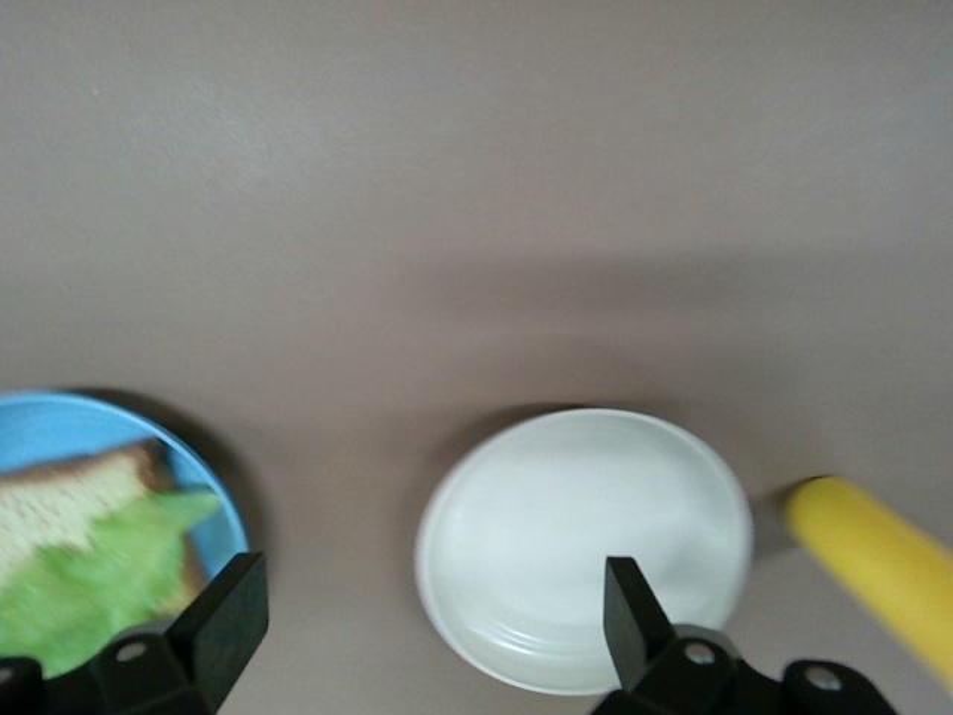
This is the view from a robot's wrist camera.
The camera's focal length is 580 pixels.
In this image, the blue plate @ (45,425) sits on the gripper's left.
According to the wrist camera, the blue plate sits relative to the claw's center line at 6 mm up.
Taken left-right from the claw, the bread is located 229 mm left.
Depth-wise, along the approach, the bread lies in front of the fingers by 156 mm.
